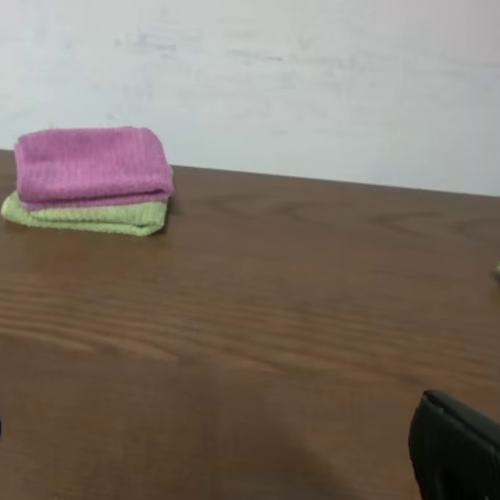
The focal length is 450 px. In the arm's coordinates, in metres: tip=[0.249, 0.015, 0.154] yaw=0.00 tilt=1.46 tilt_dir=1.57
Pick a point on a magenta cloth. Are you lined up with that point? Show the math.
Magenta cloth: at (85, 167)
Going straight down, the gripper lands: below the picture
Offset right in the picture ≈ -0.115 m
Offset up in the picture ≈ 0.377 m
Picture right, in the arm's axes = (cos(yaw), sin(yaw)) = (cos(0.00), sin(0.00)) = (1.000, 0.000)
Picture up, in the arm's axes = (-sin(yaw), cos(yaw)) = (0.000, 1.000)
Move = offset right * picture right + offset up * picture up = -0.115 * (1.000, 0.000) + 0.377 * (0.000, 1.000) = (-0.115, 0.377) m
New position = tip + move = (0.249, 0.015) + (-0.115, 0.377) = (0.134, 0.392) m
Distance to move = sqrt((-0.115)^2 + 0.377^2) = 0.394 m
Lined up (within 0.02 m)? 0.394 >= 0.02, so no
